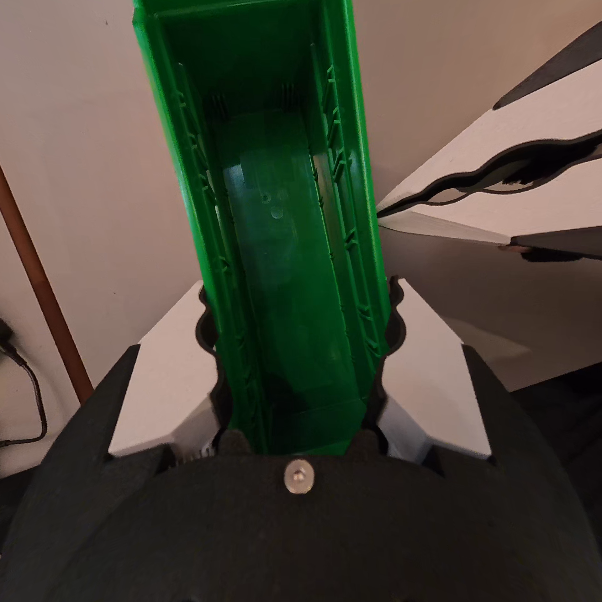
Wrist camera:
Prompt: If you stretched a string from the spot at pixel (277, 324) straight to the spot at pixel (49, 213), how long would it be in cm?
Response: 26.5 centimetres

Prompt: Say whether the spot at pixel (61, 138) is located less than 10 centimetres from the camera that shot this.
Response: No.

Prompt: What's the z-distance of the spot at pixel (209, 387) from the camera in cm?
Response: 7.1 centimetres from the camera.

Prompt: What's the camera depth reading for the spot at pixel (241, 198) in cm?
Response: 20.6 centimetres or so.

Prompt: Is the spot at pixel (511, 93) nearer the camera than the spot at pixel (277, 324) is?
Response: Yes.

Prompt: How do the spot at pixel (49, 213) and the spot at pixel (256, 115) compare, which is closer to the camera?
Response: The closer one is the spot at pixel (256, 115).

